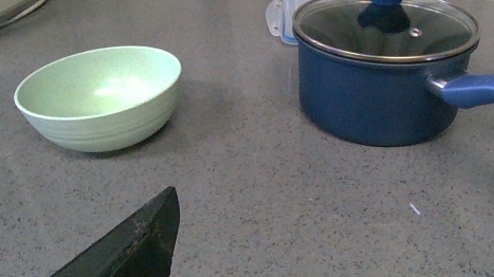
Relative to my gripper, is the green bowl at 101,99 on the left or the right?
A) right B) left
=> B) left
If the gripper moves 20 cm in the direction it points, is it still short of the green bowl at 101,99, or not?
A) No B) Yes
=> B) Yes
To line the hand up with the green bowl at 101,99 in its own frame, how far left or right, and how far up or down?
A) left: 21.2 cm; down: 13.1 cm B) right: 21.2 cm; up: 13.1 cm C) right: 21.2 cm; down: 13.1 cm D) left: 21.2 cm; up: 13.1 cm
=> A) left: 21.2 cm; down: 13.1 cm
